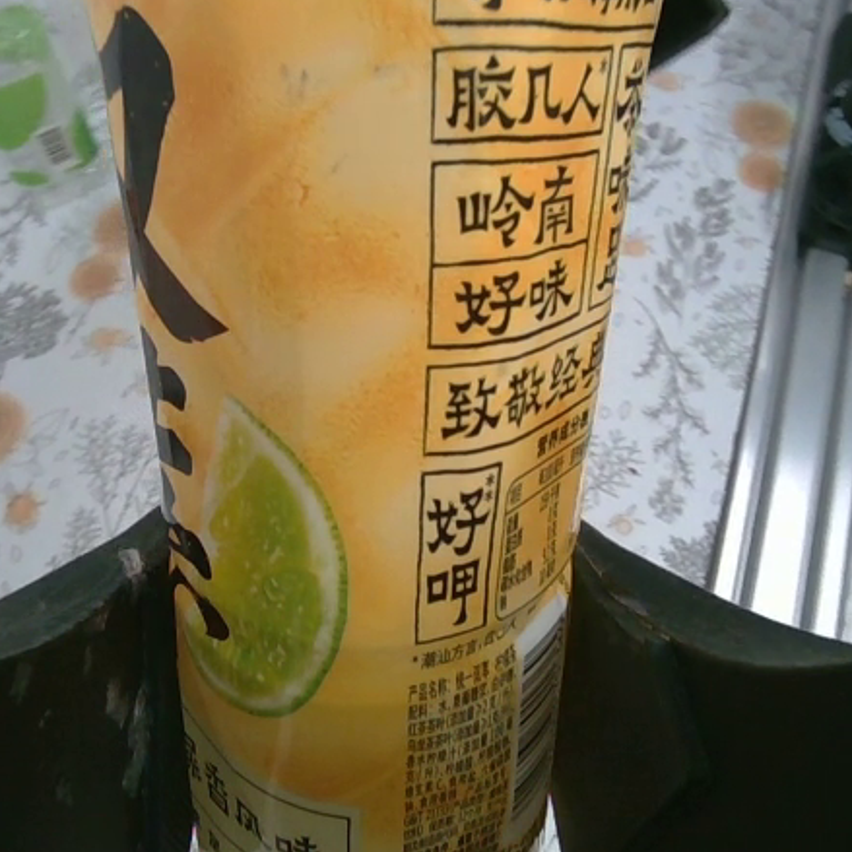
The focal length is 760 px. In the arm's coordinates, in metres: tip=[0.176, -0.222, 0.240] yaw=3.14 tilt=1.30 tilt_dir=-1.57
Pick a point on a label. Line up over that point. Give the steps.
Label: at (373, 131)
Where the gripper would land: (369, 495)
Gap right in the image ≈ 0.005 m
Gap up in the image ≈ 0.000 m
Image right, in the arm's axes = (cos(yaw), sin(yaw)) = (cos(3.14), sin(3.14)) = (-1.000, 0.002)
Image up, in the arm's axes = (-sin(yaw), cos(yaw)) = (-0.002, -1.000)
Move = gap right * image right + gap up * image up = 0.005 * (-1.000, 0.002) + 0.000 * (-0.002, -1.000) = (-0.005, 0.000) m
Target = tip + move = (0.176, -0.222) + (-0.005, 0.000) = (0.171, -0.222) m
Distance to move = sqrt((-0.005)^2 + 0.000^2) = 0.005 m
Lined up before moving (within 0.02 m)? 0.005 < 0.02, so yes
